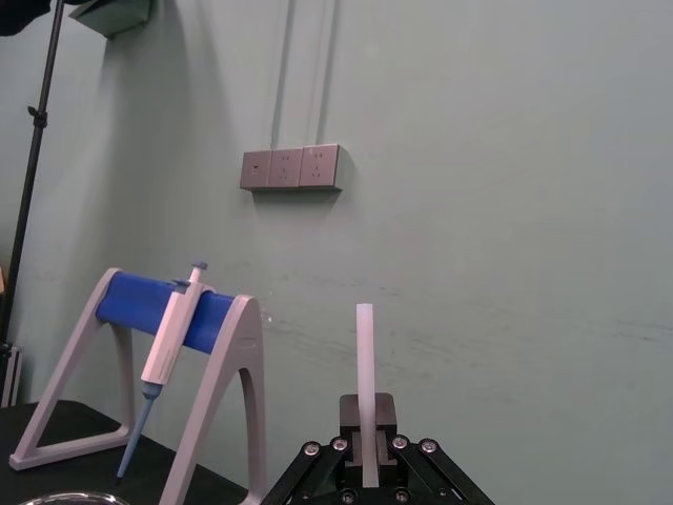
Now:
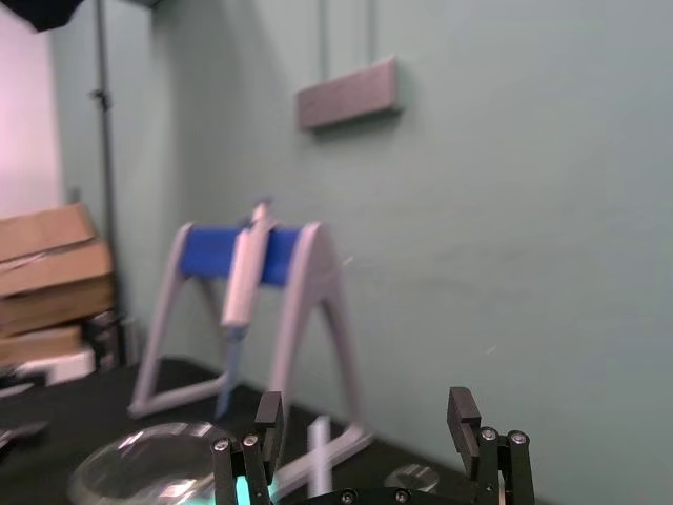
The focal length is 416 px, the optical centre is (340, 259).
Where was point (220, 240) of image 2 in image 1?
[147, 294]
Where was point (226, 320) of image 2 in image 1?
[142, 377]
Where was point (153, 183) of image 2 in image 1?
[75, 207]
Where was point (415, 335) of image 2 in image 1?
[325, 401]
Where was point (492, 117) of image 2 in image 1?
[416, 214]
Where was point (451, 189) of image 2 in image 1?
[374, 270]
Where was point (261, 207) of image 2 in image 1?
[195, 272]
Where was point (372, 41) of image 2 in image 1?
[322, 125]
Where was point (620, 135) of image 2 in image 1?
[515, 250]
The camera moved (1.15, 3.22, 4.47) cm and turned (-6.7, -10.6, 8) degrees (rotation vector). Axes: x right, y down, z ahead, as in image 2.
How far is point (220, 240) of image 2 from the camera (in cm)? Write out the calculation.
In image 1: (147, 294)
Lens distortion: small
With the camera's turn undone = (147, 294) rotated by (6.7, 10.6, -8) degrees = (238, 264)
Disparity in y = 264 − 240 = 24 px
Pixels from centre = 264 − 259 = 5 px
Depth = (focal length × move down − pixels from centre × move ahead) / disparity = (416 × 3.22 − 5 × 4.47) / 24 = (1339.52 − 22.35) / 24 = 1317.17 / 24 = 54.9 cm
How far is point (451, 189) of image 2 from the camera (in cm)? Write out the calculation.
In image 1: (374, 270)
Lens distortion: small
With the camera's turn undone = (374, 270) rotated by (6.7, 10.6, -8) degrees = (452, 210)
Disparity in y = 210 − 189 = 21 px
Pixels from centre = 210 − 259 = -49 px
Depth = (focal length × move down − pixels from centre × move ahead) / disparity = (416 × 3.22 − (-49) × 4.47) / 21 = (1339.52 − (-219.03)) / 21 = 1558.55 / 21 = 74.2 cm
